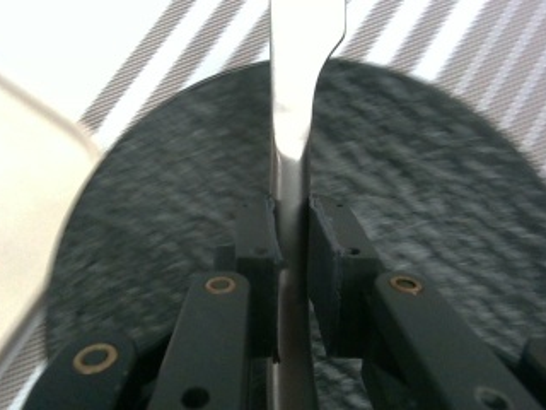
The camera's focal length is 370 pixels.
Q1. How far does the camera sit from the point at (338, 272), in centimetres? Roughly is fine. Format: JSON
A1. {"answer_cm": 7}

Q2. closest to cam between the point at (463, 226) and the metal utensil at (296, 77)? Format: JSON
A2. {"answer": "metal utensil at (296, 77)"}

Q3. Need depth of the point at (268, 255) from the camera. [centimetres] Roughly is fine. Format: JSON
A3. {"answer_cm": 8}

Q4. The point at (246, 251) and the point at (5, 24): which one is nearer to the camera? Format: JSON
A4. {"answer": "point at (246, 251)"}

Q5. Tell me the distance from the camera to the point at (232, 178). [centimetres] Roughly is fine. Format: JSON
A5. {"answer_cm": 16}

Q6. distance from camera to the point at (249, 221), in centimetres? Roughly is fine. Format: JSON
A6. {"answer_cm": 9}

